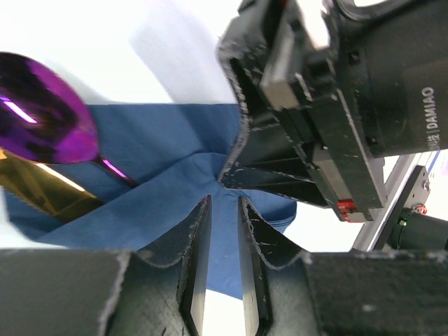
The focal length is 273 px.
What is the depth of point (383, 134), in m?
0.095
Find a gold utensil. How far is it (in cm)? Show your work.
Position in the image: (49, 185)
Endpoints: (33, 207), (55, 171)
Span in pixels = √((55 - 33)² + (207 - 171)²) = 42 px
Actual span ≈ 1.9 cm
Distance from the camera = focal length × actual span / span in pixels = 273 × 1.9 / 42 = 12.3 cm
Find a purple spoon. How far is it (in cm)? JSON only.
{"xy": [43, 125], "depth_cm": 11.2}
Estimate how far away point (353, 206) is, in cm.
11.6
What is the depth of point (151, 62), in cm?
15.2
